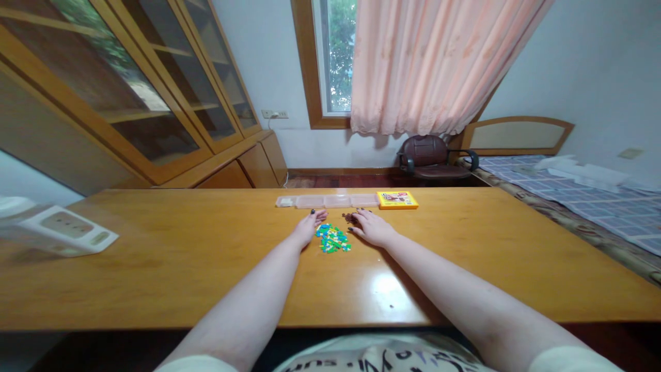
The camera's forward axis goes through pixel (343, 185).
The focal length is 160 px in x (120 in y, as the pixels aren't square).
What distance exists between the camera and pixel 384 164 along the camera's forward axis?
196.4 centimetres

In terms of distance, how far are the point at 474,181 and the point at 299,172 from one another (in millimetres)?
1887

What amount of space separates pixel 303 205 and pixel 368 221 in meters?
0.242

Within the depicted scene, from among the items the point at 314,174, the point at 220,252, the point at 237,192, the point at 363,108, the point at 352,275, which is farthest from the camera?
the point at 314,174

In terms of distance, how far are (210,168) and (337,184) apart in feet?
4.058

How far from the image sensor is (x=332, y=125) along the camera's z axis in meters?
1.615

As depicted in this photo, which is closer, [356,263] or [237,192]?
[356,263]

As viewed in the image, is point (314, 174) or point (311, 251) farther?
point (314, 174)

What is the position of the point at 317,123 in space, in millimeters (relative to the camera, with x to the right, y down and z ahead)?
(-260, -813, 1589)

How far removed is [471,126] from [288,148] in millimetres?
1885

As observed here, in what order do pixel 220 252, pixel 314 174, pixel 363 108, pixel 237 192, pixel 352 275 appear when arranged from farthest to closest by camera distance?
1. pixel 314 174
2. pixel 363 108
3. pixel 237 192
4. pixel 220 252
5. pixel 352 275

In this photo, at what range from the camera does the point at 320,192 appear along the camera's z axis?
24.98 inches

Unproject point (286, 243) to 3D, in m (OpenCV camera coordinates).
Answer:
(-0.125, 0.169, 0.354)

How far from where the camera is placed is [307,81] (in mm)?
1341

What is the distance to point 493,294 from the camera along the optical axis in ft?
0.773

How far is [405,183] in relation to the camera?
1845 mm

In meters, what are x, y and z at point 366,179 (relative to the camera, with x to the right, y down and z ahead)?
(0.285, -0.104, 1.993)

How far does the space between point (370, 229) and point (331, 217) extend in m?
0.147

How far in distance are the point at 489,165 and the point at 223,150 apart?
2.174 metres

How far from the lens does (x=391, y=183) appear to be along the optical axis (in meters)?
1.886

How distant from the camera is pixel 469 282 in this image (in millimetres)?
259

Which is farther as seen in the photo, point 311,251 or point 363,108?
point 363,108

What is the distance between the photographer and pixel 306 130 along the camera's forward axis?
1.646m
